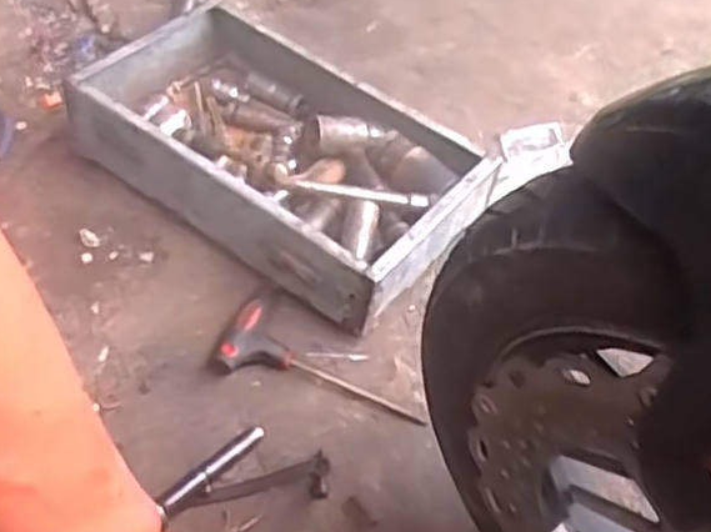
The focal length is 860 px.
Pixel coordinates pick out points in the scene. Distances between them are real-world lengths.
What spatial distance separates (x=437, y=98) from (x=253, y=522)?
51.5 centimetres

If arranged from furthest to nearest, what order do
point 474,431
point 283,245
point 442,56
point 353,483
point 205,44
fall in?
point 442,56
point 205,44
point 283,245
point 353,483
point 474,431

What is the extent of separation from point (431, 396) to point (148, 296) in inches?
12.26

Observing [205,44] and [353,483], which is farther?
[205,44]

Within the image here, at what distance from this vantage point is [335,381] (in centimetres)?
67.4

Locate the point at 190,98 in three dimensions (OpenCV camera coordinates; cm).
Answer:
(-16.9, -17.2, 88.5)

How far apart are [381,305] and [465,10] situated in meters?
0.498

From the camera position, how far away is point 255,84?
863mm

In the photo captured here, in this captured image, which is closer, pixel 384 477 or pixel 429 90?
pixel 384 477

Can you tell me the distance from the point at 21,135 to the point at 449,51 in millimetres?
472

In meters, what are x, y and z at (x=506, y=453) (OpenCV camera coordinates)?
(0.081, 0.101, 0.457)

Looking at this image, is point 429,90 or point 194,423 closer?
point 194,423

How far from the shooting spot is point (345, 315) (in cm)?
68.6

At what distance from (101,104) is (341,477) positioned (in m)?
0.383

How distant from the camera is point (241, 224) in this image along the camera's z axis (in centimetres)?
72.1

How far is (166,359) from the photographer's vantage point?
0.686 metres

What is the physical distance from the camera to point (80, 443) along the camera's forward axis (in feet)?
0.983

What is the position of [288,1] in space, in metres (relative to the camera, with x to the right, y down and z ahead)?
(-0.081, -0.316, 1.033)

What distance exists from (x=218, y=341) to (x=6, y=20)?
52.2cm

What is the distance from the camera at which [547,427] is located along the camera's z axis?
16.43 inches

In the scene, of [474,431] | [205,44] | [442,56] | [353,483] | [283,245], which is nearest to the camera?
[474,431]

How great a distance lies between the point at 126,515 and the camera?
0.316m

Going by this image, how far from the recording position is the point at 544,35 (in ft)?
3.431
